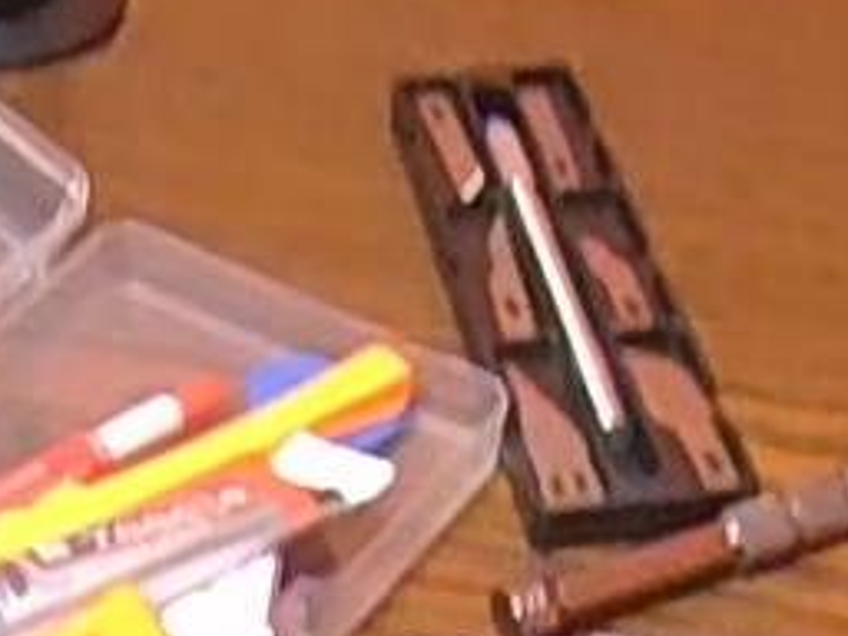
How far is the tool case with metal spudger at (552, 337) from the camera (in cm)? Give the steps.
Opposite edges: (495, 71), (653, 536)
True size ≈ 9.2 cm
Size in the image = √((653 - 495)² + (536 - 71)²) = 491 px
Focal length ≈ 2070 px
Distance = focal length × true size / size in the image = 2070 × 9.2 / 491 = 38.8 cm
